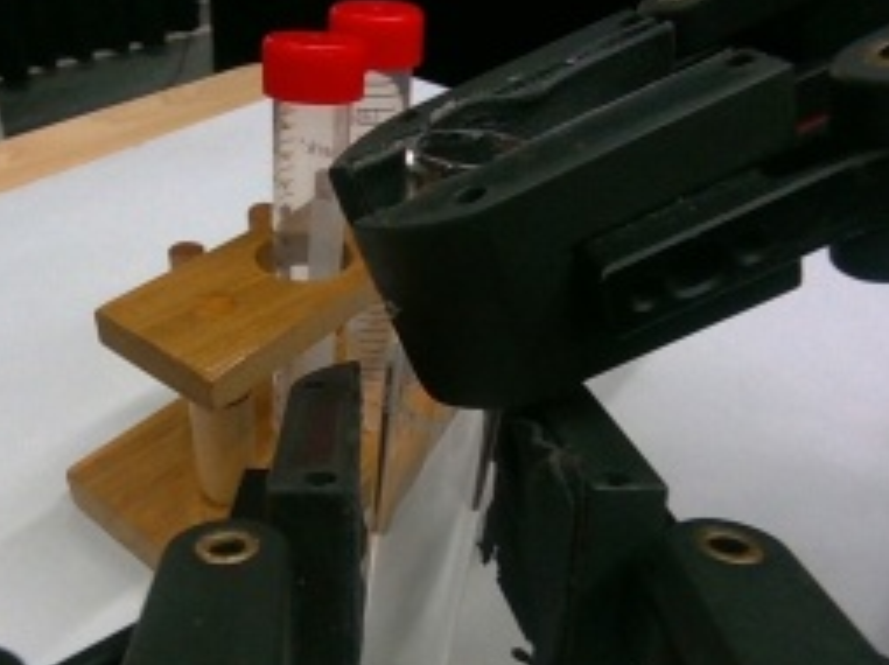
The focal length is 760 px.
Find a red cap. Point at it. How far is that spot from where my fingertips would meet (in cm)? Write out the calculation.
Where the fingertips would meet: at (425, 454), depth: about 11.4 cm
Red cap: at (313, 61), depth: about 14.7 cm
Forward = object depth - fingertip depth = 14.7 - 11.4 = 3.3 cm
Right of the fingertips: about -1.9 cm
Down from the fingertips: about -7.4 cm
Straight-line distance = sqrt(forward^2 + right^2 + down^2) = sqrt(3.3^2 + (-1.9)^2 + (-7.4)^2) = 8.3 cm
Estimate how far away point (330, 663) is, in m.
0.08
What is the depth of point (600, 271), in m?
0.07
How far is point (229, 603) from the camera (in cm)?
6.2
